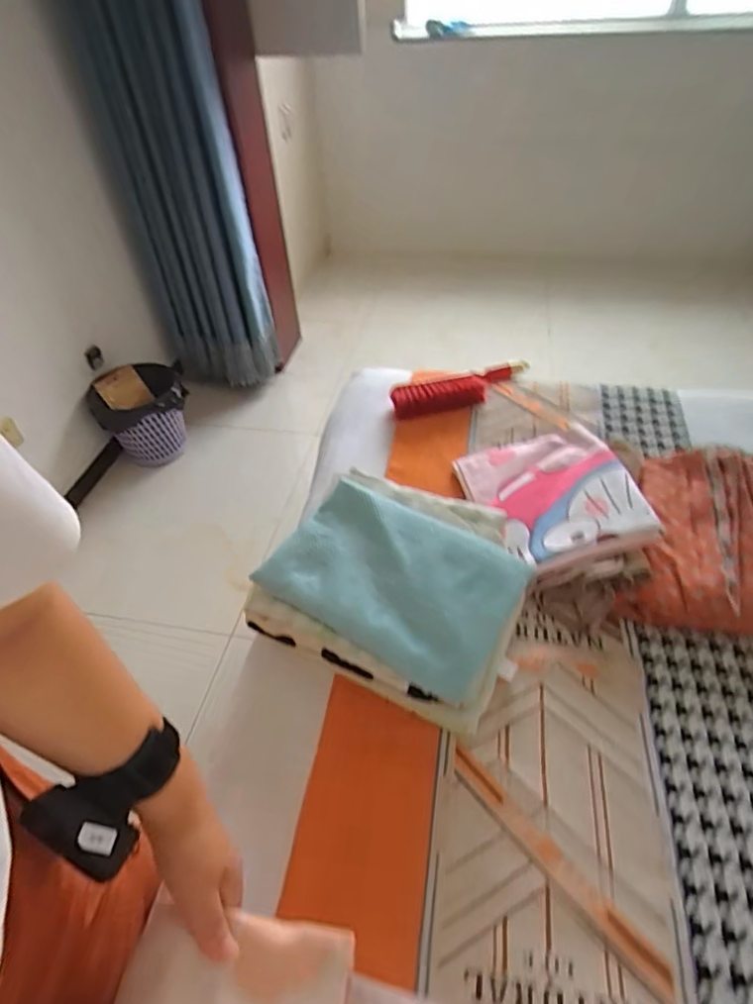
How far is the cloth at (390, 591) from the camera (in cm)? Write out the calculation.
Edges: (304, 519), (499, 645)
Real size across the view ≈ 27.2 cm
Size in the image = sqrt((499 - 304)^2 + (645 - 519)^2) = 232 px
Focal length ≈ 550 px
Depth = focal length * real size / size in the image = 550 * 27.2 / 232 = 64.5 cm
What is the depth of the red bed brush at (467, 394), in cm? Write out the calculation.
Edges: (390, 392), (528, 367)
Real size across the view ≈ 27.2 cm
Size in the image = sqrt((528 - 390)^2 + (392 - 367)^2) = 140 px
Depth = focal length * real size / size in the image = 550 * 27.2 / 140 = 106.9 cm
